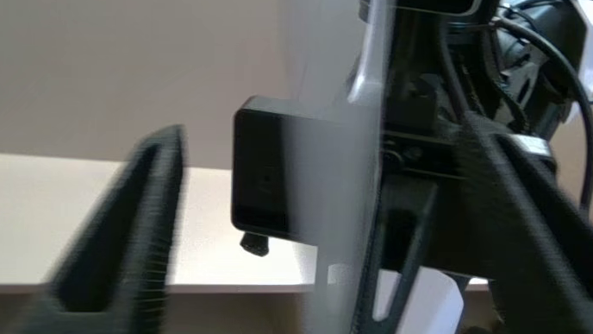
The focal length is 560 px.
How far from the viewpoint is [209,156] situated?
119.2 centimetres

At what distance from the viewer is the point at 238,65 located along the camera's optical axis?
1.144m

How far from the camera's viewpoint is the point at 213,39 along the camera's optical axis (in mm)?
1106

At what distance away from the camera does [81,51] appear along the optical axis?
1040 millimetres

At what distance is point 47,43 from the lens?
1016 millimetres

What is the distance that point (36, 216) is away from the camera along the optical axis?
0.936m

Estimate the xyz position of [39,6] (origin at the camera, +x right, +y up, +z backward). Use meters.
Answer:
(-0.466, 0.290, -0.985)

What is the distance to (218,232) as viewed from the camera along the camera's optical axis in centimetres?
98.3

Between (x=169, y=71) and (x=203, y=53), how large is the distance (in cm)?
7.7

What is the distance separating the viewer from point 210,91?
3.774 feet

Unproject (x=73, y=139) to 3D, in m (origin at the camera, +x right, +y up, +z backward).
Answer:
(-0.452, 0.056, -1.109)

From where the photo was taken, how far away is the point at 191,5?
1.065 metres

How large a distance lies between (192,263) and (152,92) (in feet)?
1.312

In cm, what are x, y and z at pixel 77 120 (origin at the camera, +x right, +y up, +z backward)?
(-43.9, 9.3, -109.4)
